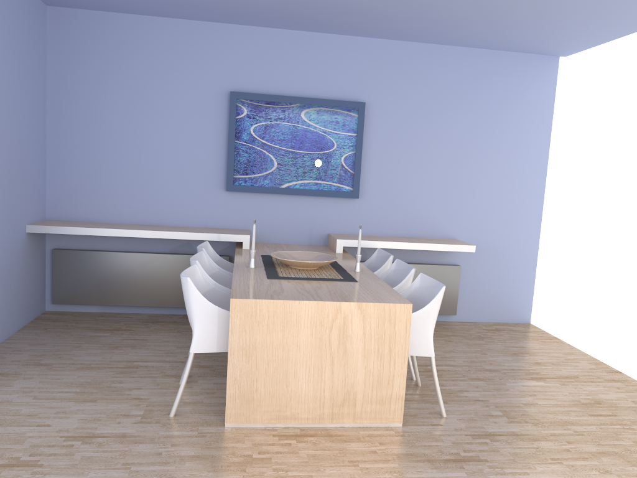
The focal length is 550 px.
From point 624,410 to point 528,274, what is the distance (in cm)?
221

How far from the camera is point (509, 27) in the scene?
4531 millimetres

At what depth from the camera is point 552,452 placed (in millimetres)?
2957

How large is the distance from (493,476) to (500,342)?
2453mm

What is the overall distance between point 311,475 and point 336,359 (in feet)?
2.16

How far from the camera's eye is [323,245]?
535cm

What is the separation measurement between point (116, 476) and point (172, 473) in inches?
9.7

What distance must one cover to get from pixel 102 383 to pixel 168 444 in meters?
0.95

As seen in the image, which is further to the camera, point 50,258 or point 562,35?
point 50,258

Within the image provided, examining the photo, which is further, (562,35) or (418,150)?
(418,150)

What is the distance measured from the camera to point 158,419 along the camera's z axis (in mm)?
3053

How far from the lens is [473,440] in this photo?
304cm

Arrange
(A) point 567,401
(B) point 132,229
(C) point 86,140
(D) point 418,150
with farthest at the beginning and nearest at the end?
(D) point 418,150
(C) point 86,140
(B) point 132,229
(A) point 567,401

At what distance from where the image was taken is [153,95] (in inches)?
196

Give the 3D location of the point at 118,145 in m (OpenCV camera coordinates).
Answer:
(-1.81, -0.84, 4.98)

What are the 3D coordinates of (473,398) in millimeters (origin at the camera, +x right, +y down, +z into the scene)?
(1023, 1051, 3635)

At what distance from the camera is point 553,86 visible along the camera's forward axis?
5459 millimetres

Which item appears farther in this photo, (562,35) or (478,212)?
(478,212)

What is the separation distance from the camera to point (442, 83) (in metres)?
5.31

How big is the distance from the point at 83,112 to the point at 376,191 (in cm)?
277

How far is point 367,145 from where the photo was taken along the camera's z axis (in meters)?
5.28

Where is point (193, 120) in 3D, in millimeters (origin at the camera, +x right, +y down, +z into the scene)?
(-1140, -1083, 5042)

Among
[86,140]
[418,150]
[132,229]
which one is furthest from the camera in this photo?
[418,150]
